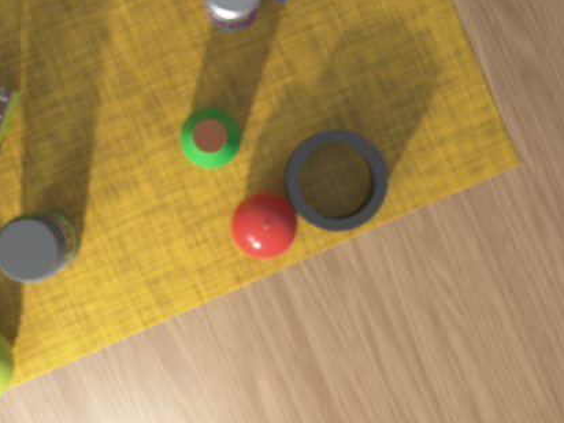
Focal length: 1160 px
point-to-point distance the point at <427, 112>–the point at <91, 345> (mm): 415
depth reading for the jar at <37, 245> (mm): 1032
the bottle at <210, 137> observed depth (mm): 1030
sensor-to-point at <427, 112> distance (mm): 1179
Euclidean the point at <237, 251>–the jar at <37, 245> (mm): 224
distance from the bottle at <210, 137> to the point at <41, 234> (mm): 172
